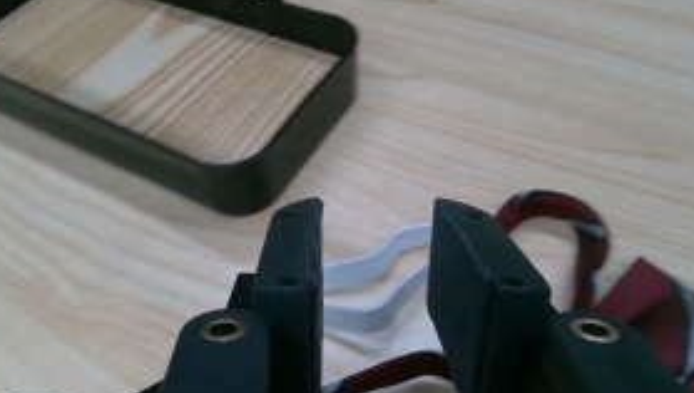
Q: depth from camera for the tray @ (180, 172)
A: 20.2 centimetres
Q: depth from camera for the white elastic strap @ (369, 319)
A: 18.1 centimetres
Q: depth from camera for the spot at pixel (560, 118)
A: 24.0 centimetres
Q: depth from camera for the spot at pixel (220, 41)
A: 26.8 centimetres
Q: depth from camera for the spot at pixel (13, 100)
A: 23.6 centimetres
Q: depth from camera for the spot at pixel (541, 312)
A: 7.4 centimetres
